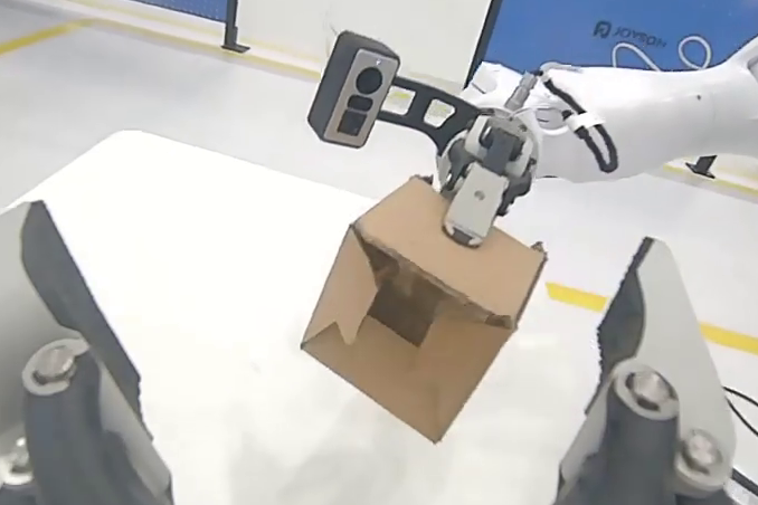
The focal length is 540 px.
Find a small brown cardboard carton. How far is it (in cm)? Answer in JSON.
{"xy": [370, 332], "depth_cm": 26.8}
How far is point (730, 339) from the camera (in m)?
1.751
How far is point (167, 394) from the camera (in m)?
0.401
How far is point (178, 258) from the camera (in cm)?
53.7
